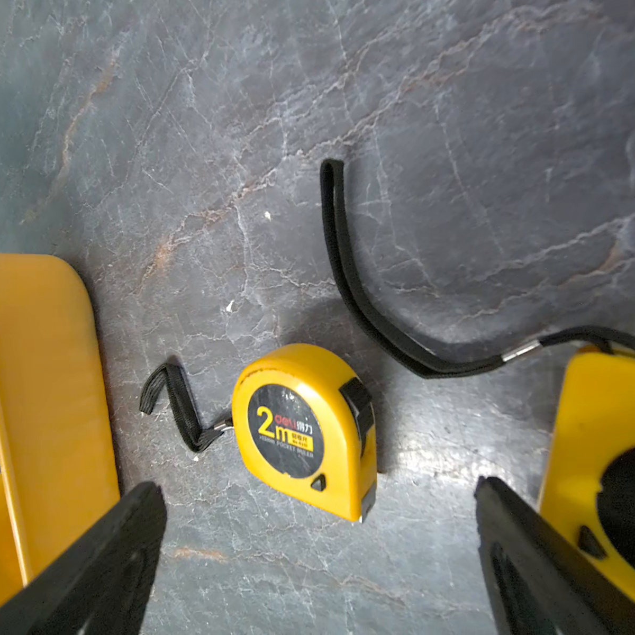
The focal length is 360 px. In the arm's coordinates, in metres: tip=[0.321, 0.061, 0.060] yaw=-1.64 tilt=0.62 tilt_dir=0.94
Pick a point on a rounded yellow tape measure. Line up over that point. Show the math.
Rounded yellow tape measure: pixel (304, 417)
Spot straight below the gripper: (371, 447)
Error right in the picture ≈ -0.023 m
Error up in the picture ≈ 0.008 m
Picture right, in the arm's axes = (cos(yaw), sin(yaw)) = (cos(-1.64), sin(-1.64)) = (-0.069, -0.998)
Picture up, in the arm's axes = (-sin(yaw), cos(yaw)) = (0.998, -0.069)
Move = error right × picture right + error up × picture up = -0.023 × (-0.069, -0.998) + 0.008 × (0.998, -0.069) = (0.010, 0.022) m
Goal = tip + move = (0.321, 0.061) + (0.010, 0.022) = (0.331, 0.083) m
Distance to move = √(0.010² + 0.022²) = 0.024 m
Lined up already (within 0.02 m)? 0.024 ≥ 0.02, so no
